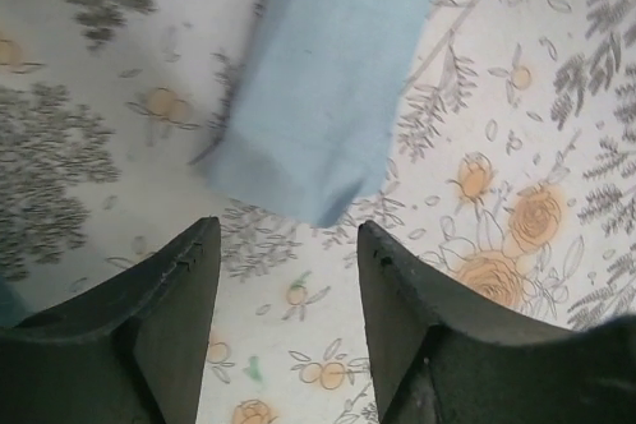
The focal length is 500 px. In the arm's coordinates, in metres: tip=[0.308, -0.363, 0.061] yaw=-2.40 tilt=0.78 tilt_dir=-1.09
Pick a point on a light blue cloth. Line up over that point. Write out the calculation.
Light blue cloth: pixel (300, 152)
Where the gripper would land: (258, 202)
Offset right in the image ~ 0.016 m
Offset up in the image ~ 0.019 m
Image right, in the arm's axes = (cos(yaw), sin(yaw)) = (cos(-2.40), sin(-2.40)) = (-0.737, -0.675)
Image up, in the arm's axes = (-sin(yaw), cos(yaw)) = (0.675, -0.737)
Move = offset right * image right + offset up * image up = 0.016 * (-0.737, -0.675) + 0.019 * (0.675, -0.737) = (0.001, -0.025) m
Goal = tip + move = (0.308, -0.363) + (0.001, -0.025) = (0.309, -0.388) m
Distance to move = sqrt(0.001**2 + (-0.025)**2) = 0.025 m
Lined up to begin with (within 0.02 m)? 0.025 >= 0.02, so no
